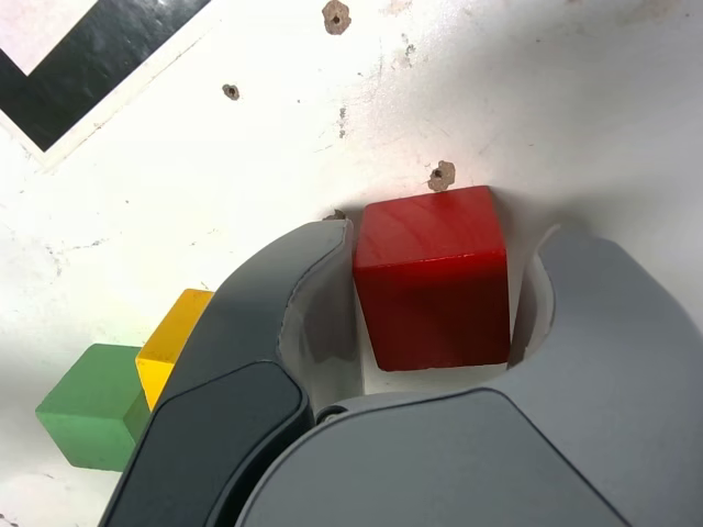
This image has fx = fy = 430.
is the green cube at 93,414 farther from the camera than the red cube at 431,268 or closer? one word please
farther

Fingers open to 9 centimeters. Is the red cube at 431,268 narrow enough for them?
yes

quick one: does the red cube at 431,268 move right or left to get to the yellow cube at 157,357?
left

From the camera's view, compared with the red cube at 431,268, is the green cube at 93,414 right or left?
left

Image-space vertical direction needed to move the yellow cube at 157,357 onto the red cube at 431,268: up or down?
up

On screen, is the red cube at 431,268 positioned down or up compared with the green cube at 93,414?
up

